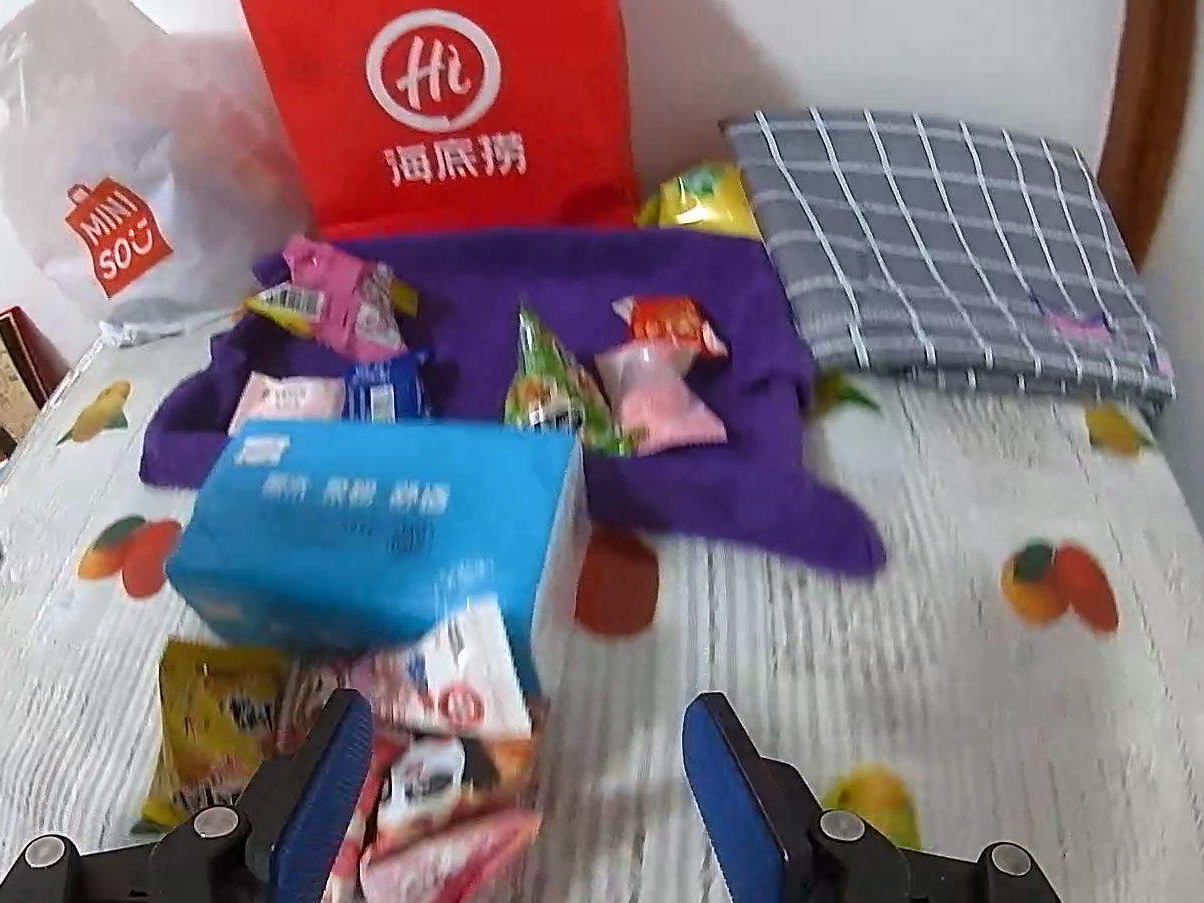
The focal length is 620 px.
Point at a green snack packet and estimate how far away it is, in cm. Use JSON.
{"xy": [555, 394], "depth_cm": 25.9}
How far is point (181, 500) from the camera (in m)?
0.320
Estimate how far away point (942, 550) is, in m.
0.235
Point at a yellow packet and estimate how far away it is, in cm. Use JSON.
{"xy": [216, 696], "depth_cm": 20.0}
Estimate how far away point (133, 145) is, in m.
0.290
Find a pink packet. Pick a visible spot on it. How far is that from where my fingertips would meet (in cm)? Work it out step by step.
Where the fingertips would meet: pixel (530, 715), depth ≈ 12.9 cm
Pink packet: pixel (655, 407), depth ≈ 27.4 cm
Ahead = object depth - fingertip depth = 27.4 - 12.9 = 14.5 cm
Right of the fingertips ≈ 5.8 cm
Down from the fingertips ≈ -9.9 cm
Total distance = √(ahead² + right² + down²) = √(14.5² + 5.8² + (-9.9)²) = 18.5 cm
